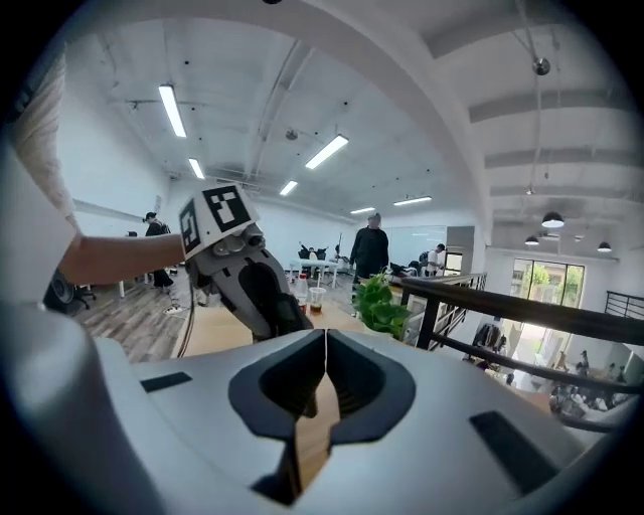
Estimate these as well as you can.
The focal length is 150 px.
[INFO] the spot at (x=439, y=218) vs the spot at (x=277, y=245) farther: the spot at (x=277, y=245)
[INFO] the spot at (x=328, y=150) camera depth: 2.3 m
[INFO] the spot at (x=299, y=163) camera range: 4.2 m
[INFO] distance from camera to the spot at (x=245, y=169): 4.2 m
[INFO] closer to viewer the spot at (x=372, y=263) vs the spot at (x=278, y=199): the spot at (x=372, y=263)
[INFO] the spot at (x=245, y=169) to the spot at (x=277, y=245) dist: 3.1 m
[INFO] d(the spot at (x=278, y=199), the spot at (x=328, y=150)): 4.1 m
[INFO] distance the spot at (x=372, y=263) to the spot at (x=299, y=163): 3.8 m
